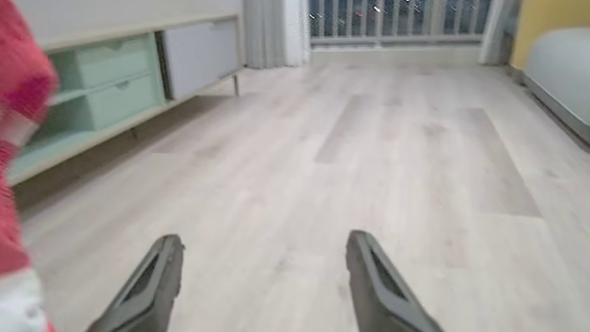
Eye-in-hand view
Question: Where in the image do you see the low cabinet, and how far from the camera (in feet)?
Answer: (x=120, y=88), 5.4 feet

